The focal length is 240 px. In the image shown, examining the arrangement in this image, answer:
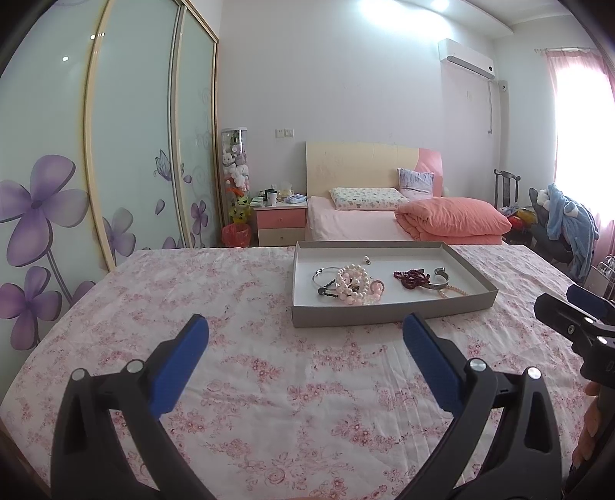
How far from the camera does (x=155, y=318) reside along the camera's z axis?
11.59 inches

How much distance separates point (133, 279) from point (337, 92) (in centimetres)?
235.3

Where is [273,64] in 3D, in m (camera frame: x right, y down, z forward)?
(-0.329, -1.849, 1.793)

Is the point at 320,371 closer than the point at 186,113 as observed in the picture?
Yes

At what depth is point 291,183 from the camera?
2311mm

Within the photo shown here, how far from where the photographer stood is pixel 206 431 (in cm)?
15.5

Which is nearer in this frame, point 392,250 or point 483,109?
point 392,250

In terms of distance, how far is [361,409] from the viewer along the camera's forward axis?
0.184 meters

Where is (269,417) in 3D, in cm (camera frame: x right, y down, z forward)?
(-3.5, 15.4, 17.8)

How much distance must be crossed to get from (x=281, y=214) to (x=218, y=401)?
1.925 metres

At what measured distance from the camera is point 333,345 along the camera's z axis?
26.6cm

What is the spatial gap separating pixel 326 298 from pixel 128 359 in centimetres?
30.0

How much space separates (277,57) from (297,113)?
2.227ft

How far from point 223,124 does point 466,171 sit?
9.267ft

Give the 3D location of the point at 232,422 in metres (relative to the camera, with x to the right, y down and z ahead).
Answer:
(-0.069, 0.159, 0.168)

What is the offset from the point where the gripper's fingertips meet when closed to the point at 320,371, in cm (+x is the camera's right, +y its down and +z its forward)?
(1.5, 9.5, 10.0)

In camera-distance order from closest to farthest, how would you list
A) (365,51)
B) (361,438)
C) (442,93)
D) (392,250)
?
(361,438) → (392,250) → (365,51) → (442,93)

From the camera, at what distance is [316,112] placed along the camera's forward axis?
2.031 m

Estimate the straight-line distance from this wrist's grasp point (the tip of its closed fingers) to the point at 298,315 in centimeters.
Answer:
16.3

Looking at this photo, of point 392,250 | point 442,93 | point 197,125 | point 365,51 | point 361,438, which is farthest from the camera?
point 442,93

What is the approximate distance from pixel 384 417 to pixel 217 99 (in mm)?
2583

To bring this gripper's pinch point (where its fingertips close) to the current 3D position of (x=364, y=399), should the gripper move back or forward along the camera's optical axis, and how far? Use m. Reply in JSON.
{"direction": "forward", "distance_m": 0.063}

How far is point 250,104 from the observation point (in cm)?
195.6

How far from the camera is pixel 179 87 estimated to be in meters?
1.184

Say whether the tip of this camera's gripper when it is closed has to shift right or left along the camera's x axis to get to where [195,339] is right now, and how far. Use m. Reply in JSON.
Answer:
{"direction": "left", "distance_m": 0.049}

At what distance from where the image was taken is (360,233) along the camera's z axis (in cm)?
145.4
